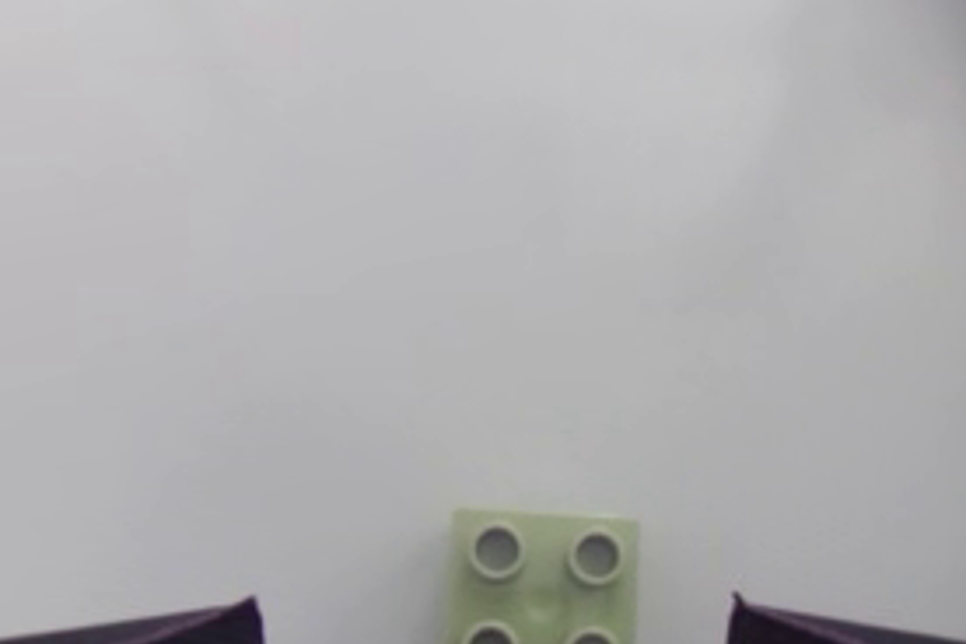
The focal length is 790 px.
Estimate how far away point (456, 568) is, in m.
0.13
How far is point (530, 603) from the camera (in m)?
0.13
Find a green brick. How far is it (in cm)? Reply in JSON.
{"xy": [544, 568], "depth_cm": 12.8}
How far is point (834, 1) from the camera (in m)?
0.19
